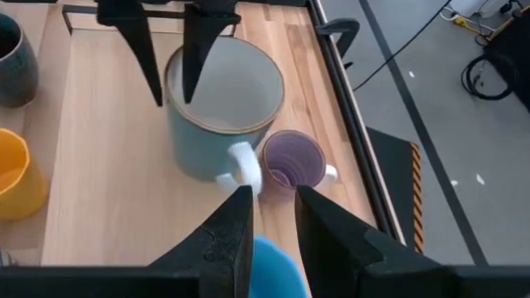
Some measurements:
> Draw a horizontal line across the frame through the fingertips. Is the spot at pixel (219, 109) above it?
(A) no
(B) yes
B
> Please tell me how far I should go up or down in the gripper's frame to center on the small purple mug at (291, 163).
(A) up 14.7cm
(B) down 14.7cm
B
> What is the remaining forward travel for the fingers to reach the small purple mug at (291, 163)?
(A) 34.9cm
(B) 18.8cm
A
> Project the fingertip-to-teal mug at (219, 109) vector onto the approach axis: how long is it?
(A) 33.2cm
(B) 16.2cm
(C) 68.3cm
B
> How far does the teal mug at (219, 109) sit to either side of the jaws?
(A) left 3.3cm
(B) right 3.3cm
A
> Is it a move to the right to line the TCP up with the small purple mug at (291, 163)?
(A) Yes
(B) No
A
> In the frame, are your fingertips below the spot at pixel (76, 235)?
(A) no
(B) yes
A
